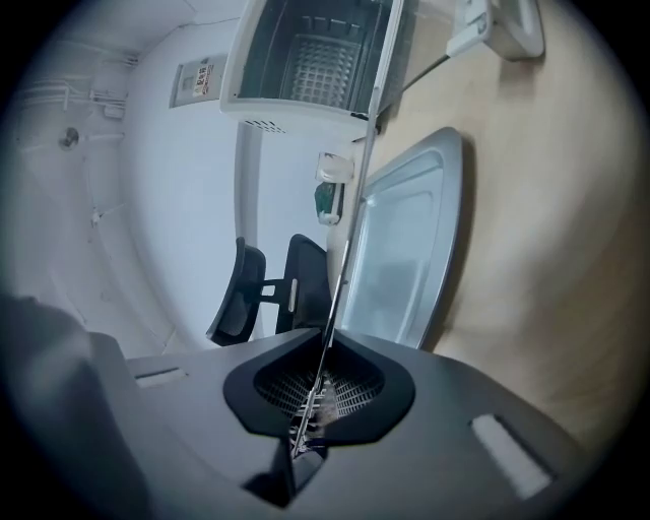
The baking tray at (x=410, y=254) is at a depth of 140 millimetres.
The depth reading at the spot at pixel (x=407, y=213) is 151 millimetres.
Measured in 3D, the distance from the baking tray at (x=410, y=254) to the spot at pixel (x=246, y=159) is 1439 millimetres.
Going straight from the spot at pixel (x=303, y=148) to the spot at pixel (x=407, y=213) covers 1250 millimetres.
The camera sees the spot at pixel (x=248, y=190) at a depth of 1210 millimetres.
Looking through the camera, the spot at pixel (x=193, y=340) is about 2230 millimetres away.
